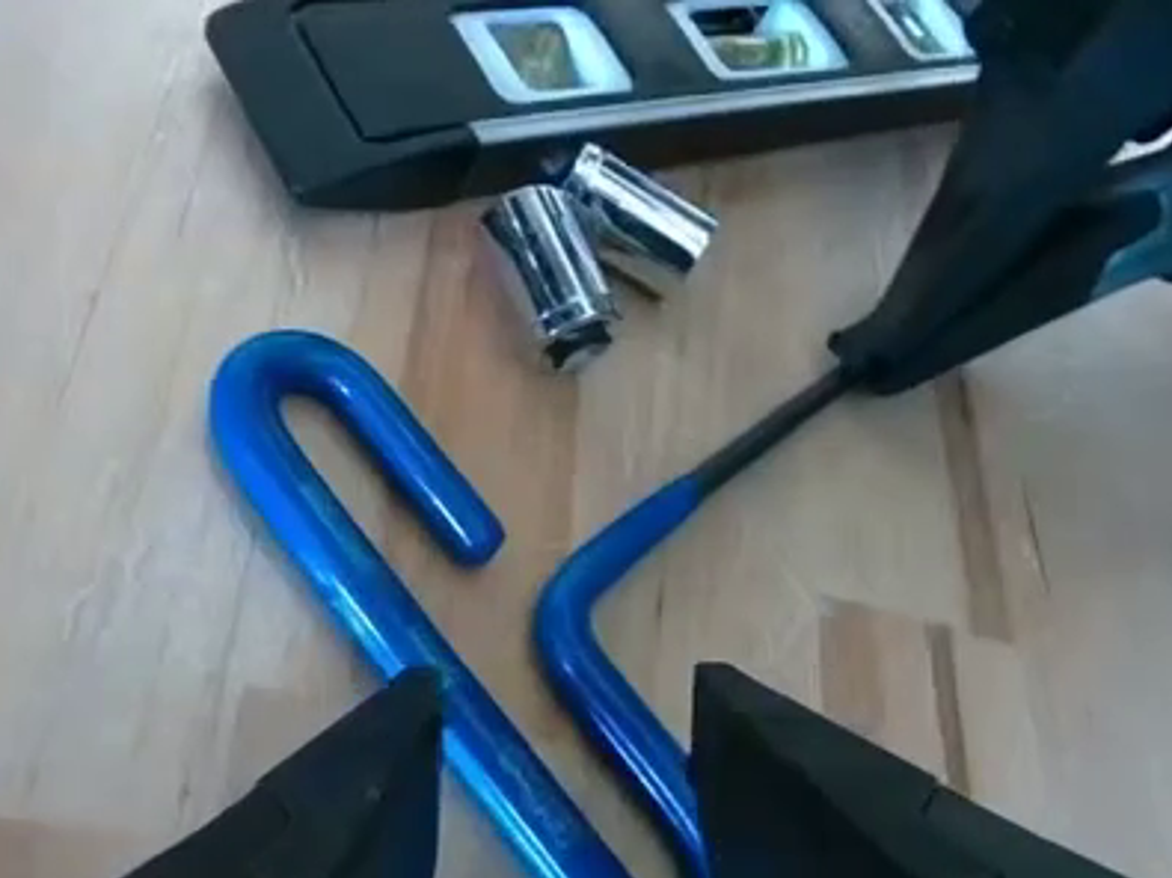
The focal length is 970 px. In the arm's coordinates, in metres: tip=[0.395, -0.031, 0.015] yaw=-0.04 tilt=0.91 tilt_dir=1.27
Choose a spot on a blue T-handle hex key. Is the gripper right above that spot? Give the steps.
Blue T-handle hex key: pixel (422, 642)
Going straight down, the gripper lands at: (526, 754)
Gap right in the image: about -0.015 m
Gap up in the image: about 0.013 m
Image right, in the arm's axes = (cos(yaw), sin(yaw)) = (cos(-0.04), sin(-0.04)) = (0.999, -0.040)
Image up, in the arm's axes = (-sin(yaw), cos(yaw)) = (0.040, 0.999)
Move = gap right * image right + gap up * image up = -0.015 * (0.999, -0.040) + 0.013 * (0.040, 0.999) = (-0.014, 0.014) m
Goal = tip + move = (0.395, -0.031) + (-0.014, 0.014) = (0.381, -0.017) m
Distance to move = sqrt((-0.014)^2 + 0.014^2) = 0.01980 m
Lined up (within 0.02 m)? 0.01980 < 0.02, so yes
